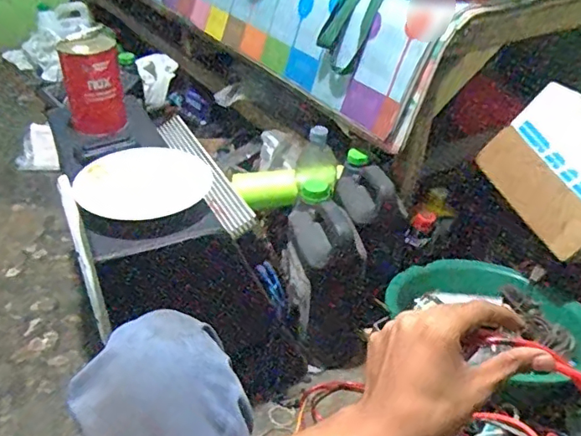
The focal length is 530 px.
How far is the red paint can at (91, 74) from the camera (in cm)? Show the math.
Edges: (84, 30), (102, 136)
Actual size: about 19.3 cm
Size in pixels = sqrt((102 - 84)^2 + (136 - 30)^2) = 108 px
Depth = focal length * actual size / size in pixels = 530 * 19.3 / 108 = 94.7 cm
